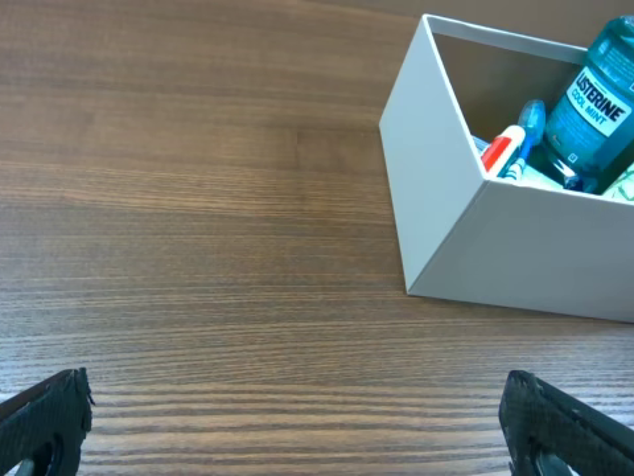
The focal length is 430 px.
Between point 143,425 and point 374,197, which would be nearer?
point 143,425

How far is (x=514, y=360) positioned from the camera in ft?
0.875

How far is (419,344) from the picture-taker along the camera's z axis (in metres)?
0.260

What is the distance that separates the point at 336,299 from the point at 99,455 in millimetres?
148

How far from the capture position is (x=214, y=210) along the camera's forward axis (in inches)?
11.48

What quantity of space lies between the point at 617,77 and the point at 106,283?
362 mm

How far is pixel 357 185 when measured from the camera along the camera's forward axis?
34.0 cm

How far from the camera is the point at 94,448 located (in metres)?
0.187

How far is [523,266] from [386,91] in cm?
25.7

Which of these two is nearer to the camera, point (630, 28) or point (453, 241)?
point (453, 241)

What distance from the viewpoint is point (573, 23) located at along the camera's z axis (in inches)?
24.94

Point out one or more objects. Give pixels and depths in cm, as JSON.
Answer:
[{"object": "table", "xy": [112, 198], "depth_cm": 27.9}, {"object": "container", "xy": [535, 251], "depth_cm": 24.3}, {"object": "mouthwash bottle", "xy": [613, 99], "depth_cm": 30.8}]

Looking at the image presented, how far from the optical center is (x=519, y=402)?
9.0 centimetres

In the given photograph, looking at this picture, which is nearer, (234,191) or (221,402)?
(221,402)

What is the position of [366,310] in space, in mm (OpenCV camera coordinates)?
(30, 45, 268)

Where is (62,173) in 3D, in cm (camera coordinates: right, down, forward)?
(-17.4, -4.4, 28.4)

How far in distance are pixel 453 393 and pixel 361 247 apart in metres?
0.108

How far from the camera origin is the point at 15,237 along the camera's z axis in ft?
0.805
